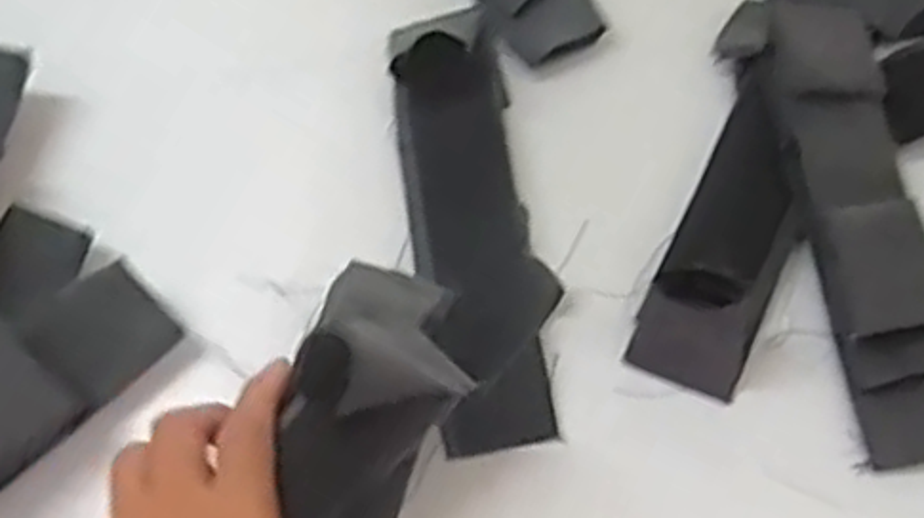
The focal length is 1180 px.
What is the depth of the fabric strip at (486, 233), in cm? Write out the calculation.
Endpoints: (433, 17), (503, 448)
Real span: about 17.5 cm
Span in the image = sqrt((503 - 433)^2 + (448 - 17)^2) = 437 px
Depth = focal length * real span / span in the image = 1180 * 17.5 / 437 = 47.3 cm
